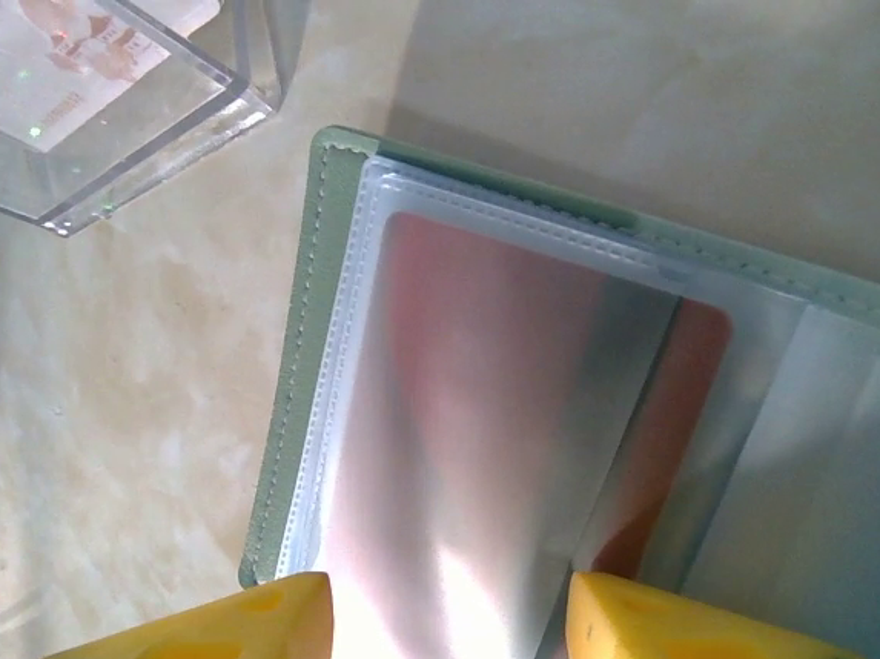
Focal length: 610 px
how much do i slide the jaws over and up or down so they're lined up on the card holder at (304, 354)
Left 29 mm; up 24 mm
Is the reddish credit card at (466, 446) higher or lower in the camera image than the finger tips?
Higher
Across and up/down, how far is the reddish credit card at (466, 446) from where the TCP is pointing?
Right 2 mm; up 19 mm
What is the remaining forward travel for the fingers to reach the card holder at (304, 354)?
About 41 mm
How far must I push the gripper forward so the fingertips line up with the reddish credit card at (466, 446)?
About 15 mm
